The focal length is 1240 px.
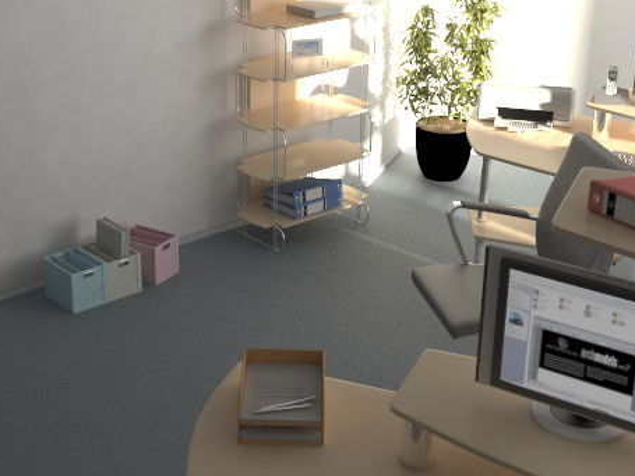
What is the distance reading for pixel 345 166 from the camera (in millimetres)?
6885

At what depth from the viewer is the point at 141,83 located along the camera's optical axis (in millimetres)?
5767

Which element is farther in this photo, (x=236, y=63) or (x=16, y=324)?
(x=236, y=63)

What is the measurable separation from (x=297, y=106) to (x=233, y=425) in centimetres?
318

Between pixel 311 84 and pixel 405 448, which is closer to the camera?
pixel 405 448

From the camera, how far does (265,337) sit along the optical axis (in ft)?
17.5

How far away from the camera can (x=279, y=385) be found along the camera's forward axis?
336 cm

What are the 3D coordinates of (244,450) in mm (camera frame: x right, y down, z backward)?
(-188, 549, -3202)

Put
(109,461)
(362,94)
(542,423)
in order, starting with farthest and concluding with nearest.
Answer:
(362,94)
(109,461)
(542,423)

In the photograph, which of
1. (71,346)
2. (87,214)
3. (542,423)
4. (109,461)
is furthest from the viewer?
(87,214)

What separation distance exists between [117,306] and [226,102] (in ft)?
4.05

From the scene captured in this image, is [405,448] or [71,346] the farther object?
[71,346]

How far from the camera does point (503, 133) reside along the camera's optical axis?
5.62 m

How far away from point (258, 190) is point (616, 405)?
144 inches

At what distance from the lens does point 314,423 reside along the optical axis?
3208 mm

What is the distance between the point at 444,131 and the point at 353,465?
406cm

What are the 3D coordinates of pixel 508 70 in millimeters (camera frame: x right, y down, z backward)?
(1121, -984, -7314)

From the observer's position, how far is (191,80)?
5.96 metres

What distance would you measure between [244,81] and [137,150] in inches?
27.3

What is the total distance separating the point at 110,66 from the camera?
18.4ft

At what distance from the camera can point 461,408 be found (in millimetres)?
3119

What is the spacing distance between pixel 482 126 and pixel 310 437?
2797mm

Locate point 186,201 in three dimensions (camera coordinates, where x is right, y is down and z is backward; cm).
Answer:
(-66, -18, -618)
